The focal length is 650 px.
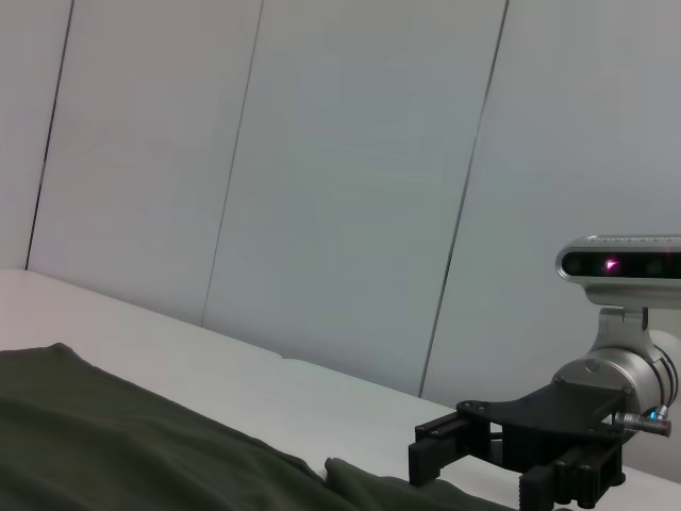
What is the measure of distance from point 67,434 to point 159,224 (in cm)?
61.5

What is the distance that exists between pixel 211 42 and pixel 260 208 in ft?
0.943

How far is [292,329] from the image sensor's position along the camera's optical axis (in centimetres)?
99.7

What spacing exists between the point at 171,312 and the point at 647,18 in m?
0.813

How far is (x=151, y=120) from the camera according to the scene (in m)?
1.105

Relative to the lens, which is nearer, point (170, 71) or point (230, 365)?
point (230, 365)

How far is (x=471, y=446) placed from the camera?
407 millimetres

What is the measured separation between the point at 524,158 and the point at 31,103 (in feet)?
2.747

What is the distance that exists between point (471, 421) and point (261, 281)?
2.130 ft

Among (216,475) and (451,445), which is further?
(216,475)

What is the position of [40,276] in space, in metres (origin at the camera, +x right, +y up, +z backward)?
(-0.527, -0.030, -1.177)

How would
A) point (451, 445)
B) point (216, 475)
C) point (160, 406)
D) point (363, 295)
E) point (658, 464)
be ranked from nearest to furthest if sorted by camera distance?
point (451, 445) < point (216, 475) < point (160, 406) < point (658, 464) < point (363, 295)

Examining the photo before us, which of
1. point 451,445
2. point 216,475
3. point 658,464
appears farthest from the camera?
point 658,464

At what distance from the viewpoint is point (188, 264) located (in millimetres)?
1077

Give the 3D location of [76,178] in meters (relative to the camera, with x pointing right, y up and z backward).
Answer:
(-0.460, 0.145, -1.168)

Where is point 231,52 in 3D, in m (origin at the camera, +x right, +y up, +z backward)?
(-0.164, 0.332, -1.045)

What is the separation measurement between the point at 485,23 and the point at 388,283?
0.379 meters

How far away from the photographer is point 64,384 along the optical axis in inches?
25.11

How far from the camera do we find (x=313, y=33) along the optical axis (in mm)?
988

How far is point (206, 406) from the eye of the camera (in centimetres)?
67.3

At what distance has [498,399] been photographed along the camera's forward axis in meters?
0.868

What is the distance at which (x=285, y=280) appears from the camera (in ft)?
3.289

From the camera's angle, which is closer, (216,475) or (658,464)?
(216,475)
